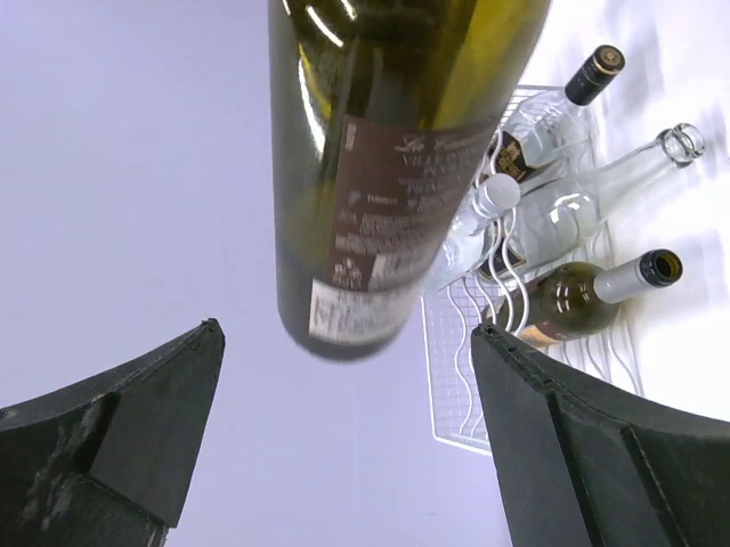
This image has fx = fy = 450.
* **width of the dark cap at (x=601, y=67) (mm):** 27
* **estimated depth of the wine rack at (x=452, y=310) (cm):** 70.9
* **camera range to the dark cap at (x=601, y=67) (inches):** 15.0
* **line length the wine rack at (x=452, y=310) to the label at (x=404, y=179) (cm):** 59.4
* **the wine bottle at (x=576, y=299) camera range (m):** 0.415
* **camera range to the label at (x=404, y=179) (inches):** 5.2
